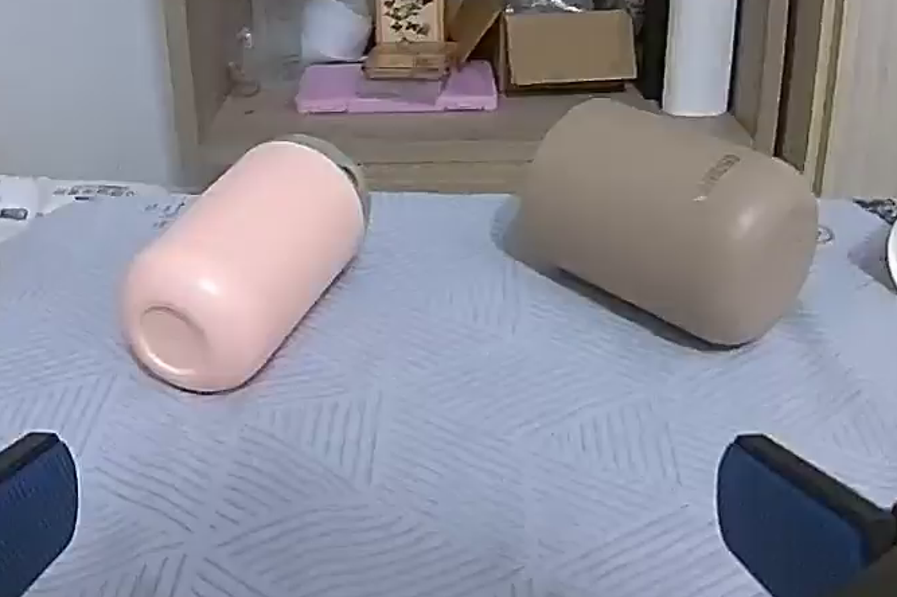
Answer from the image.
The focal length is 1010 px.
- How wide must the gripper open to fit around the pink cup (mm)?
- Approx. 59 mm.
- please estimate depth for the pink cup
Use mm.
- Approx. 353 mm.
